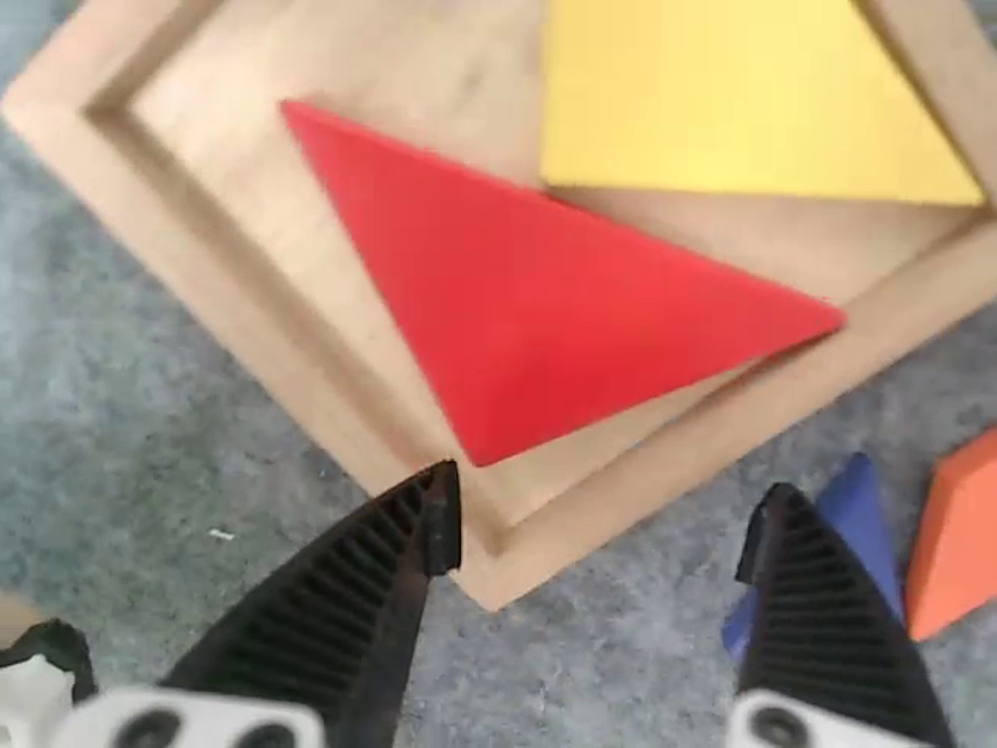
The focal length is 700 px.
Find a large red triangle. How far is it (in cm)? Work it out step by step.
Pixel: (531, 296)
Edges: (469, 458), (566, 205)
Apparent size = √((566 - 469)² + (458 - 205)²) = 271 px
True size ≈ 4.8 cm
Depth = focal length × true size / apparent size = 700 × 4.8 / 271 = 12.4 cm
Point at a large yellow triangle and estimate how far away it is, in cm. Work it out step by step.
Pixel: (732, 94)
Edges: (545, 85), (925, 104)
Apparent size = √((925 - 545)² + (104 - 85)²) = 380 px
True size ≈ 5.7 cm
Depth = focal length × true size / apparent size = 700 × 5.7 / 380 = 10.5 cm
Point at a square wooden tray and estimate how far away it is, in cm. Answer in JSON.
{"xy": [140, 173], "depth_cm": 11.4}
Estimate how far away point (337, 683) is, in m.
0.079
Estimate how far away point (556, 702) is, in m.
0.157
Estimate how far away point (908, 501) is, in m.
0.138
